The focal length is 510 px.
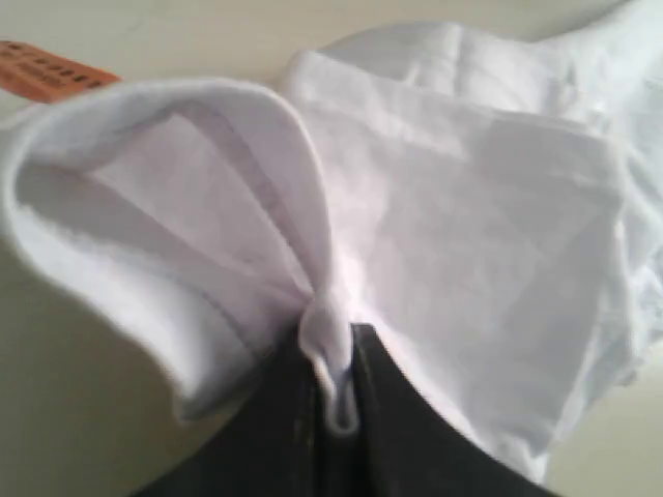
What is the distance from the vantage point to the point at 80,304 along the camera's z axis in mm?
152

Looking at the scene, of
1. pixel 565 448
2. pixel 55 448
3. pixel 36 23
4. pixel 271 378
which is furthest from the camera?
pixel 565 448

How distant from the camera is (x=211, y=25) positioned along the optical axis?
215 millimetres

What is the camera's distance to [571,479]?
0.722 feet

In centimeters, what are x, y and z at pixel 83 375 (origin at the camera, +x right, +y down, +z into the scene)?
(-6.9, 4.2, 14.5)

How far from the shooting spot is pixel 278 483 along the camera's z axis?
6.0 cm

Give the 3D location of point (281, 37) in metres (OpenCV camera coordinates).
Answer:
(-0.022, -0.086, 0.233)

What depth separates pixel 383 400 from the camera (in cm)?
8.2

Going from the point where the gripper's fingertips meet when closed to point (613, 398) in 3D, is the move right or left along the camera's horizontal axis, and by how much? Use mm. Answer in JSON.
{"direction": "right", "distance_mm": 138}

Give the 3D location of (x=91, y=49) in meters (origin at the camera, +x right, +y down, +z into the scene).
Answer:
(-0.085, -0.063, 0.184)

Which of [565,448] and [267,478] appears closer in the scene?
[267,478]

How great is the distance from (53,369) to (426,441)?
0.378 feet

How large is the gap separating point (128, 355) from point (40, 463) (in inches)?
1.33

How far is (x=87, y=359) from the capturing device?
0.15 m

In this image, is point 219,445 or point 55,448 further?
point 55,448

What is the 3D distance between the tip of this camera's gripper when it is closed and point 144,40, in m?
0.15

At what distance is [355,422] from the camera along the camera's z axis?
80mm

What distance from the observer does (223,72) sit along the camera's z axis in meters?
0.21

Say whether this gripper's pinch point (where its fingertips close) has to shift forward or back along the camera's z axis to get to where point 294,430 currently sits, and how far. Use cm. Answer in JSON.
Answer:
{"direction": "back", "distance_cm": 4.5}

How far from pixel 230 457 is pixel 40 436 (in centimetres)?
9.6

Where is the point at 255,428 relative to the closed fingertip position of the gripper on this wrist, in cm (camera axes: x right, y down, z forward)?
(-1.2, -0.2, -4.5)

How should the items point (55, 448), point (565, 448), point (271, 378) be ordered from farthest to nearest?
point (565, 448), point (55, 448), point (271, 378)

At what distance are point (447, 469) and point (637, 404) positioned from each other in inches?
9.87

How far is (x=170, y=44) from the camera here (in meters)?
0.20

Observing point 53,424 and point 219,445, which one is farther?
point 53,424

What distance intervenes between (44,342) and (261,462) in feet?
0.35

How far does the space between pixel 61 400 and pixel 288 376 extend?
85 mm
